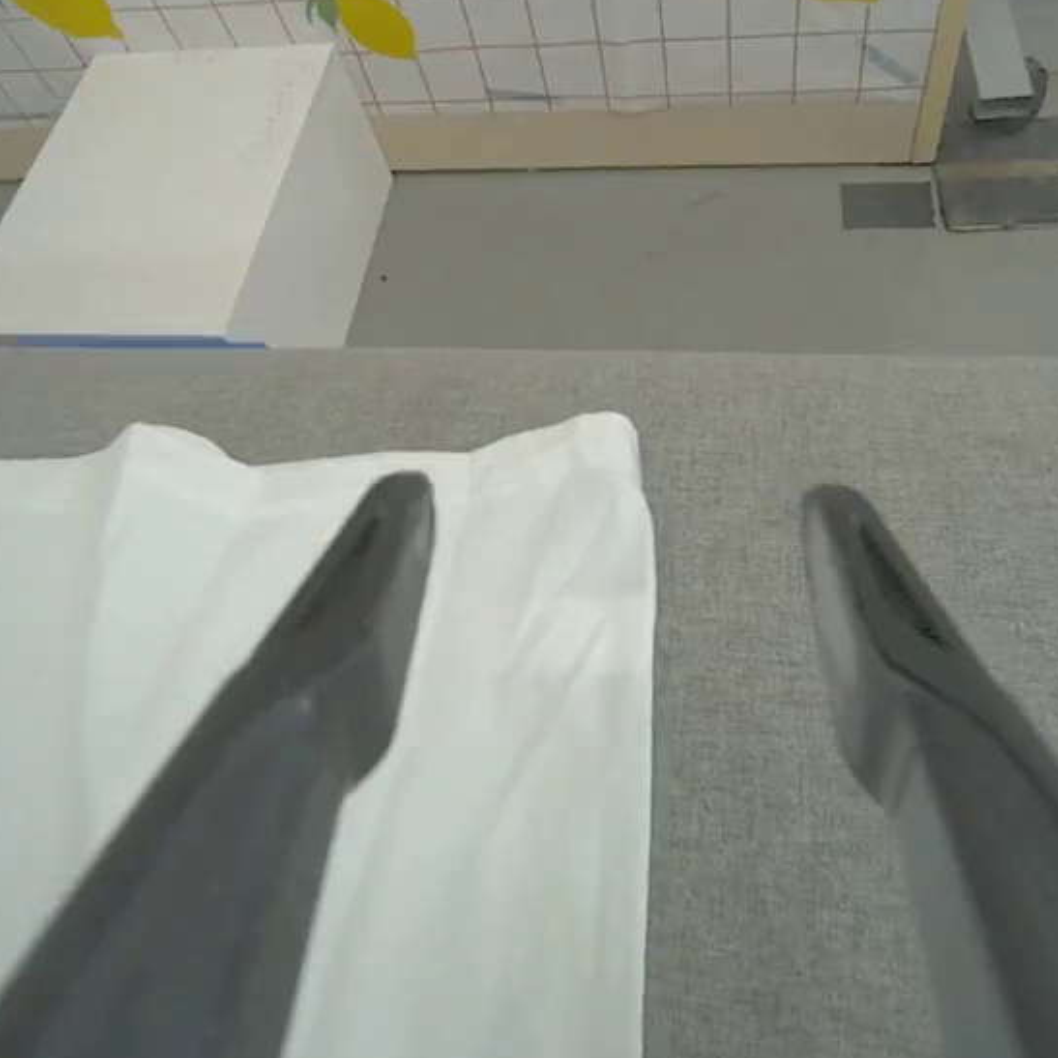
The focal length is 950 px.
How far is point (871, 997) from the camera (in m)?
0.19
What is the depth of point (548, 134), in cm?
81.1
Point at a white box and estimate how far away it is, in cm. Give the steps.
Location: (200, 196)
Opposite edges: (21, 187), (386, 199)
Apparent span = sqrt((386 - 21)^2 + (199 - 187)^2) = 365 px
Real span ≈ 28.6 cm
Depth = focal length * real span / apparent span = 950 * 28.6 / 365 = 74.4 cm
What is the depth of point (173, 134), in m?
0.73
